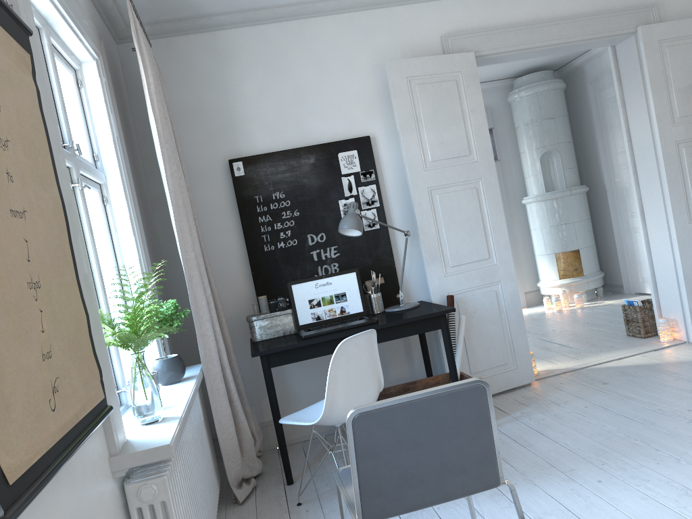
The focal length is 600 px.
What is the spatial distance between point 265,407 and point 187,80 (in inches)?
86.5

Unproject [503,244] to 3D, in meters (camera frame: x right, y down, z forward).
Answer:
(1.09, -0.18, 4.15)

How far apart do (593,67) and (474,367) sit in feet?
14.9

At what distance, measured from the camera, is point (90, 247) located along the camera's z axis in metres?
2.42

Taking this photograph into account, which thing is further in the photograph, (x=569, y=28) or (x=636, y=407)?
(x=569, y=28)

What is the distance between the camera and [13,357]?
3.83 feet

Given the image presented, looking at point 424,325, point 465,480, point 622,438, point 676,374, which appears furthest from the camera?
point 676,374

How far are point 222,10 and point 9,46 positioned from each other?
250 centimetres

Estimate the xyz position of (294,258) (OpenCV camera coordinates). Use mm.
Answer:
(-340, -79, 3936)

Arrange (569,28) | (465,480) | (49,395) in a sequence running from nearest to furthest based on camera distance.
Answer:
1. (49,395)
2. (465,480)
3. (569,28)

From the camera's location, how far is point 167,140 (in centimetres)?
308

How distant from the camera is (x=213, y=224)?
12.8 ft

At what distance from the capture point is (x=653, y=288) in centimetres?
474

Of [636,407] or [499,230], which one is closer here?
[636,407]

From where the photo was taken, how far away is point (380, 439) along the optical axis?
1.66 meters

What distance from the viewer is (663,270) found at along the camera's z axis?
4.59m

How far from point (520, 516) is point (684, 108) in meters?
3.75

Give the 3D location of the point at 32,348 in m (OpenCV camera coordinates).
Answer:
(-0.67, 0.17, 1.27)

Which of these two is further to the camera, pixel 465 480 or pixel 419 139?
pixel 419 139

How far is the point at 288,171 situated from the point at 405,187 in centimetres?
81

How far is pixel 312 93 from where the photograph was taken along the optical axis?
400 cm

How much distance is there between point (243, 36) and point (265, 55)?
0.18 m

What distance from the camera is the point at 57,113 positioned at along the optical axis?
2.39 metres
